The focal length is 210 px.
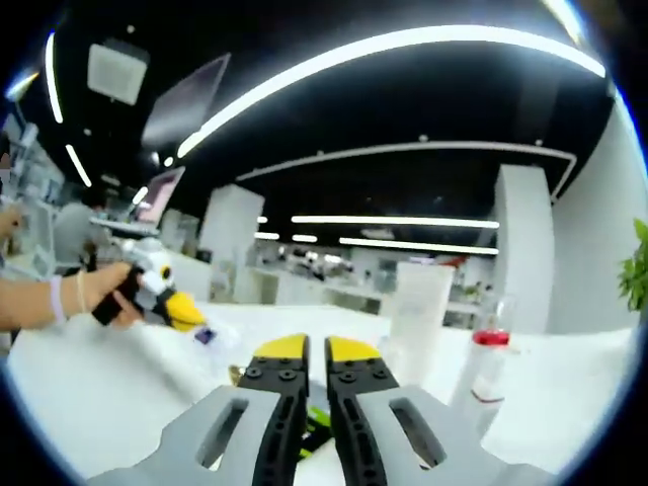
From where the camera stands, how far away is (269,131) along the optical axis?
285.3 cm

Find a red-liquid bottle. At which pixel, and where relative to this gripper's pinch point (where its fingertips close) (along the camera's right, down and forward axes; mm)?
(486, 366), offset (121, 43, -16)

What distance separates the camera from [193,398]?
0.512ft

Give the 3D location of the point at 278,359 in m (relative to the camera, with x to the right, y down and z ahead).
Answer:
(-0.017, 0.048, 0.077)

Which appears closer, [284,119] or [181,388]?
[181,388]

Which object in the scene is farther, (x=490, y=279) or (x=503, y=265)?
(x=490, y=279)

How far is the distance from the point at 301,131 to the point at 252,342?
2.989 m

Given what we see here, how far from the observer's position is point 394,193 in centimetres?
386.8

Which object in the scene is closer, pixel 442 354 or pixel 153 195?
pixel 442 354

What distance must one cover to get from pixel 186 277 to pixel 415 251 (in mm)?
4329

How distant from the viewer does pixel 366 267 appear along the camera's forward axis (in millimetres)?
4692

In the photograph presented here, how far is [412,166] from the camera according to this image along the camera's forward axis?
9.748 feet

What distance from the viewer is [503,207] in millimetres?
2009

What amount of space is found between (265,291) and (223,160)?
107.46 inches

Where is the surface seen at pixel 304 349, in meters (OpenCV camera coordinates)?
(-0.007, 0.049, 0.089)

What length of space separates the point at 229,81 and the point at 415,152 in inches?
102.61

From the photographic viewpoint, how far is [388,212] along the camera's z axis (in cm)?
442.2

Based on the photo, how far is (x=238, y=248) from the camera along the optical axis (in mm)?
4357
